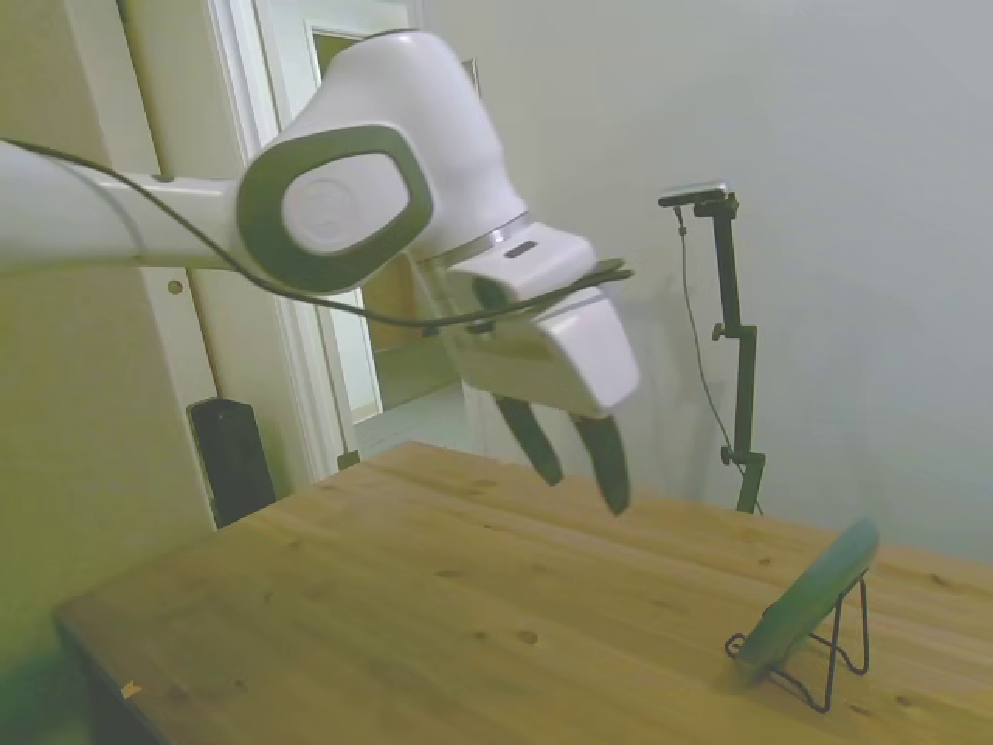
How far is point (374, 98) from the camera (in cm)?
36.0
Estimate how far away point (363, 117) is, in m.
0.36
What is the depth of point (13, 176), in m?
0.34
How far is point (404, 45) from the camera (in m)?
0.36
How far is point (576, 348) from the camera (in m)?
0.36
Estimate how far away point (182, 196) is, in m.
0.42
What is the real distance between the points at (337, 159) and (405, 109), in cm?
5.8
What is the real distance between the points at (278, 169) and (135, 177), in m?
0.14
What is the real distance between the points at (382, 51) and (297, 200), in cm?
10.6
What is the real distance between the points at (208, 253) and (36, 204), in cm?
10.2
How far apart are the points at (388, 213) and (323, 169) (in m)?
0.04
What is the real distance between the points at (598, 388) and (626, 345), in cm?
3.4
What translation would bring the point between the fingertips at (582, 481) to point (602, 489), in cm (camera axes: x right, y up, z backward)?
0.8, 0.3, 4.8
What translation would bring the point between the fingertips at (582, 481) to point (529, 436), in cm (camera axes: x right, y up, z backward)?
-4.2, 3.5, -1.9
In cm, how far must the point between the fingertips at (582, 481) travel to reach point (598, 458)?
7.1
